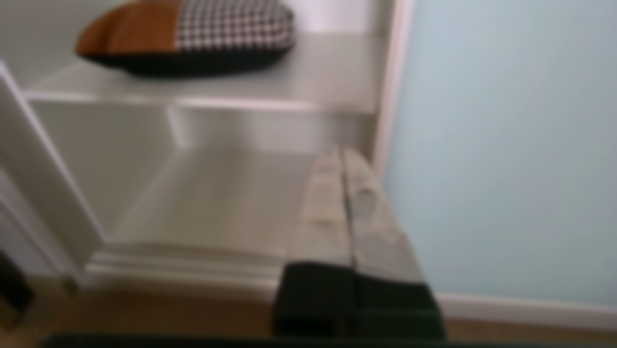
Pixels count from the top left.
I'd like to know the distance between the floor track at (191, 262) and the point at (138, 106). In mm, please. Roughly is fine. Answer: Estimated: 503 millimetres.
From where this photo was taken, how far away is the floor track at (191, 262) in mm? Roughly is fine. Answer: It's about 830 millimetres away.
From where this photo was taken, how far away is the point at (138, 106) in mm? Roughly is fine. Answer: That's 960 millimetres.
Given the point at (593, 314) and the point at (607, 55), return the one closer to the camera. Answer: The point at (607, 55) is nearer.
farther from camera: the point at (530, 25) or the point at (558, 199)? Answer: The point at (558, 199), I'd say.
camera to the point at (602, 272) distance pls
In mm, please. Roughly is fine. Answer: The camera is 701 millimetres from the point at (602, 272).
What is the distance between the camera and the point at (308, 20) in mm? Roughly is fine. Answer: 905 millimetres.
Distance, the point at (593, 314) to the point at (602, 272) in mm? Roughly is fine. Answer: Roughly 160 millimetres in a straight line.
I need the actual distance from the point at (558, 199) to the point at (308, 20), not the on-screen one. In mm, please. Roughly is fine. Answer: About 749 millimetres.
